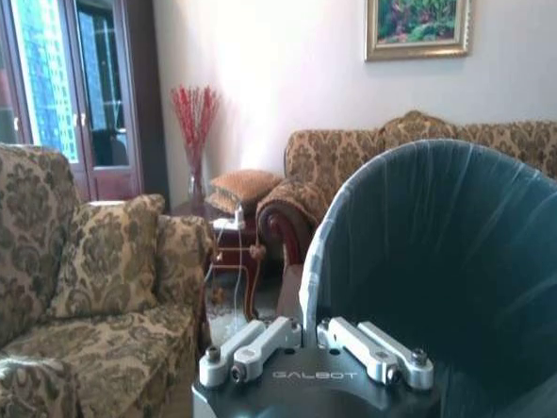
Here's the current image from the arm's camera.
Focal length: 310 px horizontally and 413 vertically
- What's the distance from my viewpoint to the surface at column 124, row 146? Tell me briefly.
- Approximately 8.1 ft.
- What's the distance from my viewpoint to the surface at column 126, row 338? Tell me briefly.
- Approximately 3.6 ft.
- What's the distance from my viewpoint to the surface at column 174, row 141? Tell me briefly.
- Approximately 9.3 ft.
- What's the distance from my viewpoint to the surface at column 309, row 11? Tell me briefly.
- Approximately 8.3 ft.
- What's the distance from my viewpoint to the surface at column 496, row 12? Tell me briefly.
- Approximately 7.6 ft.
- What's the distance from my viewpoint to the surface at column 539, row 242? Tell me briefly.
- Approximately 0.7 ft.
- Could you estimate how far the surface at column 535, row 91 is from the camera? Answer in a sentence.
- The surface at column 535, row 91 sits about 7.7 ft away.
